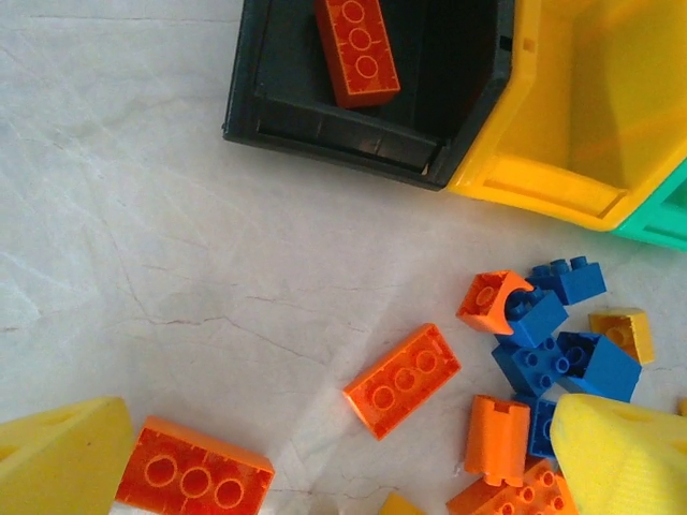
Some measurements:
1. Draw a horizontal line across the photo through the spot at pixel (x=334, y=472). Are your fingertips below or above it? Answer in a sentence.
In the photo, the fingertips are above the spot at pixel (x=334, y=472).
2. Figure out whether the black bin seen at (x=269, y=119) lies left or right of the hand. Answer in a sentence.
The side of the gripper that the black bin seen at (x=269, y=119) is on is the left.
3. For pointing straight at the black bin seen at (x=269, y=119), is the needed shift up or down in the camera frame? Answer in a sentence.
In the wrist camera image, pointing straight at the black bin seen at (x=269, y=119) requires the gripper to move up.
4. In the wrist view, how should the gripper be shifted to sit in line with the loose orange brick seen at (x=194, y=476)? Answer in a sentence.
To center the loose orange brick seen at (x=194, y=476) on the tool axis, the gripper moves 0.065 metres left and 0.098 metres down.
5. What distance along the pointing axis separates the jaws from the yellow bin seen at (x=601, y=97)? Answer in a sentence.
The forward distance from the fingertips along the tool axis to the yellow bin seen at (x=601, y=97) is 0.228 metres.
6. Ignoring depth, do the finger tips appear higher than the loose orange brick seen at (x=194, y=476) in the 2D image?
Yes.
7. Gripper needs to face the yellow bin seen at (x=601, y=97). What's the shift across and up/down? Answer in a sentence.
Along its own axes, the gripper should go toward the yellow bin seen at (x=601, y=97) by 0.175 metres right and 0.048 metres up.
